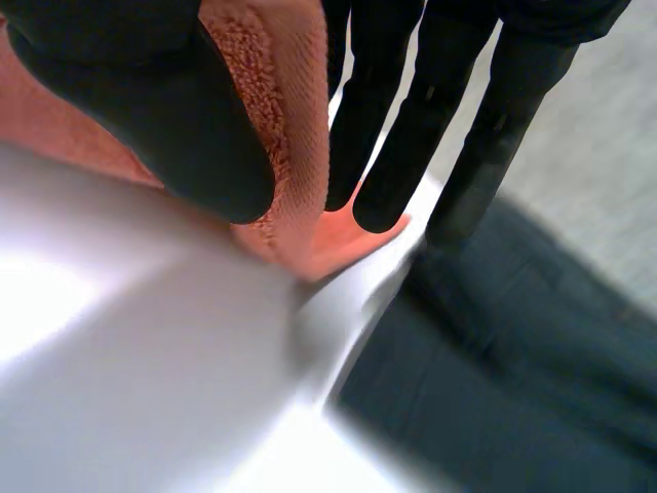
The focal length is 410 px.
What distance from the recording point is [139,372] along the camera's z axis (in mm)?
161

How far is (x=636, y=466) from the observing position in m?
0.170

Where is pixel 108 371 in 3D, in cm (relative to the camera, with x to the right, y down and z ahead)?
(-8.3, 4.9, 15.4)

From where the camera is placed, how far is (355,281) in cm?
28.9

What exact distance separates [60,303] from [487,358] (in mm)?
191

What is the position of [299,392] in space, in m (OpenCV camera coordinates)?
(-0.013, 0.074, 0.199)

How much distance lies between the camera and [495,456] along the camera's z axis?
17.6 centimetres

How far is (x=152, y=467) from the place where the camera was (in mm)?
142

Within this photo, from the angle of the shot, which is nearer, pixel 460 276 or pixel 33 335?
pixel 33 335

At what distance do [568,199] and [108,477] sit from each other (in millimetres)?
581

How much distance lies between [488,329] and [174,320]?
0.150 metres

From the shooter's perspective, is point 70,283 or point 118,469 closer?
point 118,469

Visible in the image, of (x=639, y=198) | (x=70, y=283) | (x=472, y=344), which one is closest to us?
(x=70, y=283)

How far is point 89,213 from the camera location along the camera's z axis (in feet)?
0.639

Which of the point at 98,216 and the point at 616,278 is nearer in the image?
the point at 98,216

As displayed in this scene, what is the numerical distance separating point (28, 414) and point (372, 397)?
0.441 ft

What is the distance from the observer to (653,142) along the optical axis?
47.7cm

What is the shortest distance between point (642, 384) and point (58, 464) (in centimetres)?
23.0

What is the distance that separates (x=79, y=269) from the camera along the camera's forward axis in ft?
0.569

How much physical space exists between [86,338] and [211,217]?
103mm

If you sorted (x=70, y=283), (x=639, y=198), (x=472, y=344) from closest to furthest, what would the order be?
(x=70, y=283)
(x=472, y=344)
(x=639, y=198)

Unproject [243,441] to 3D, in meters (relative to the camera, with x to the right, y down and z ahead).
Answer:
(-0.034, 0.082, 0.167)

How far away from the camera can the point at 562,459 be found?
0.574 feet
